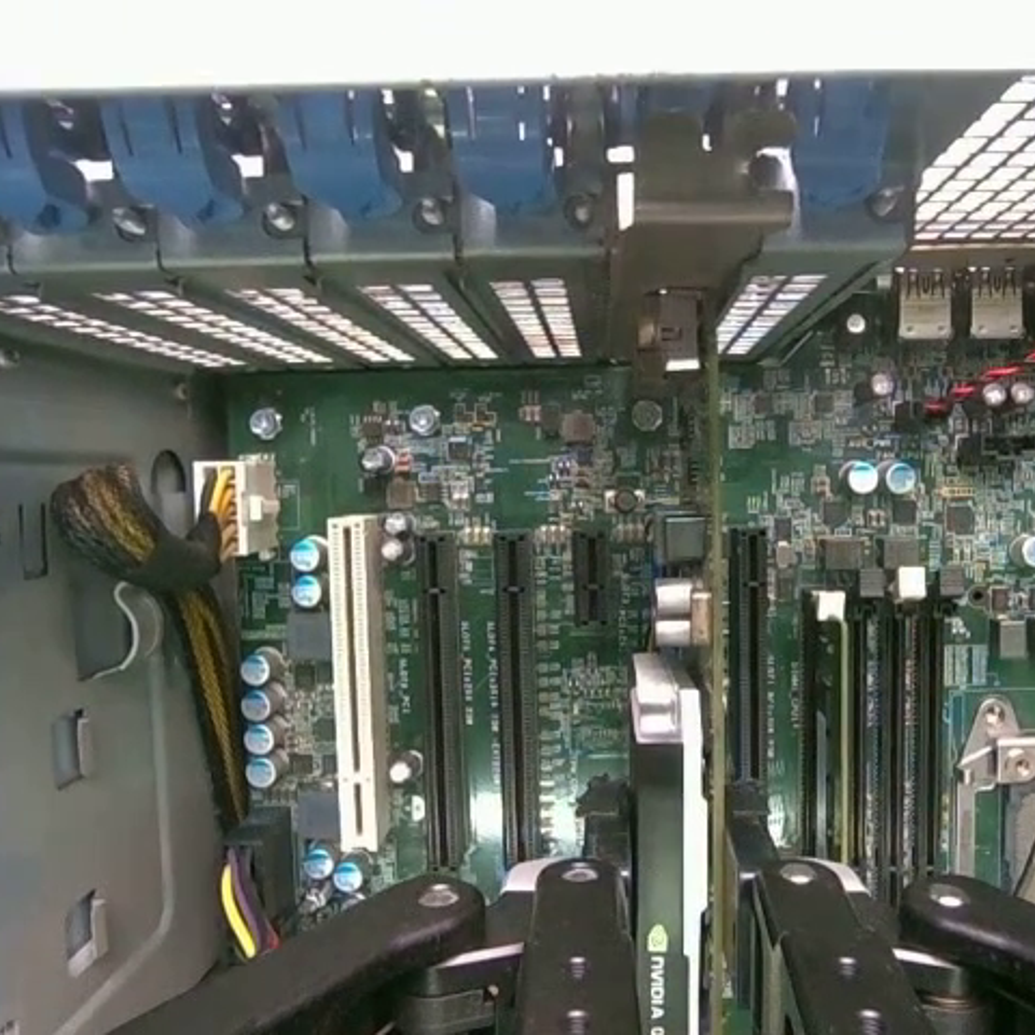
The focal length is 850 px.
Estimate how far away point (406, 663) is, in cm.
22.7
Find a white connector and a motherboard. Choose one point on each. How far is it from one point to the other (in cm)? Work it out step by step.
White connector: pixel (255, 475), depth ≈ 20.9 cm
Motherboard: pixel (995, 613), depth ≈ 22.8 cm
Gap in the image plane ≈ 19.4 cm
Depth gap = 22.8 - 20.9 = 1.9 cm
Distance = √(gap in the image plane² + depth gap²) = √(19.4² + 1.9²) = 19.5 cm
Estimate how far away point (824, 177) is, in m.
0.107
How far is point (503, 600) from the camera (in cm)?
22.5
